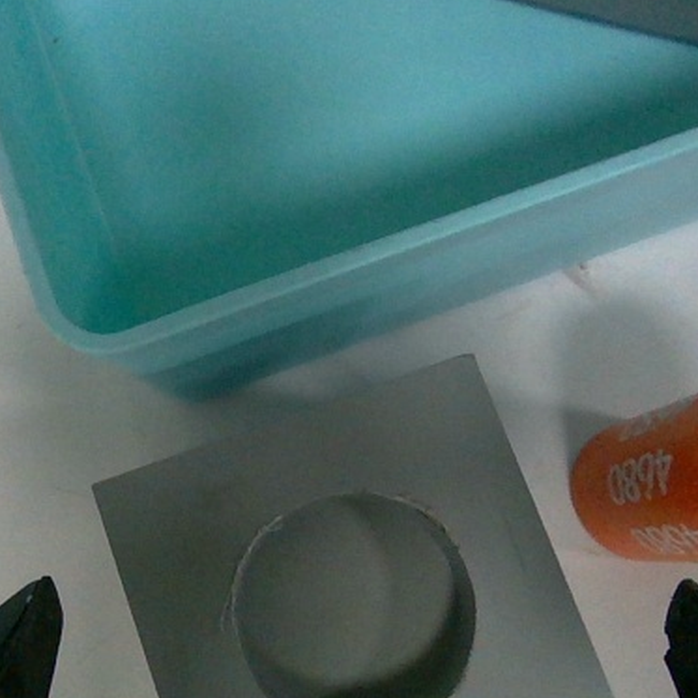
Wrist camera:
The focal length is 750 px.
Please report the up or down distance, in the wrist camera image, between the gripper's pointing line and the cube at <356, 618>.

Down 50 mm

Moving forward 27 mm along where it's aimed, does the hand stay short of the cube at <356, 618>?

Yes

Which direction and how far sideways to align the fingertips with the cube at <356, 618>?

Right 8 mm

